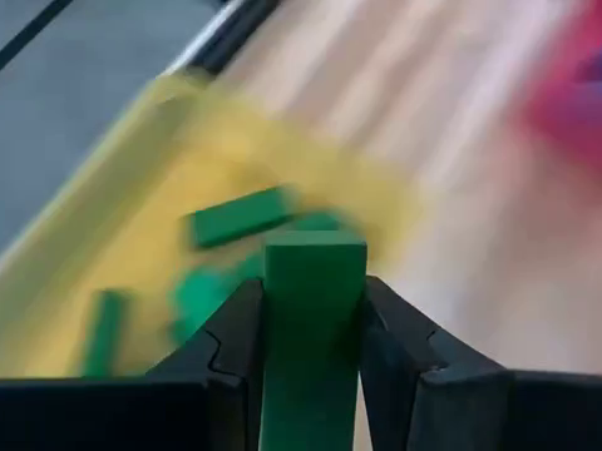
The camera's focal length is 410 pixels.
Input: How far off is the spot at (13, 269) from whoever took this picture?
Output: ~0.236 m
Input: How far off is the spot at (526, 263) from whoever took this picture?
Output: ~0.285 m
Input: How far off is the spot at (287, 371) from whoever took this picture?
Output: ~0.093 m
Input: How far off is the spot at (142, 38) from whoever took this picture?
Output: ~1.289 m
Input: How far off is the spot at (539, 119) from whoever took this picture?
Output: ~0.320 m
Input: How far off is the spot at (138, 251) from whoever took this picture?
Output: ~0.289 m
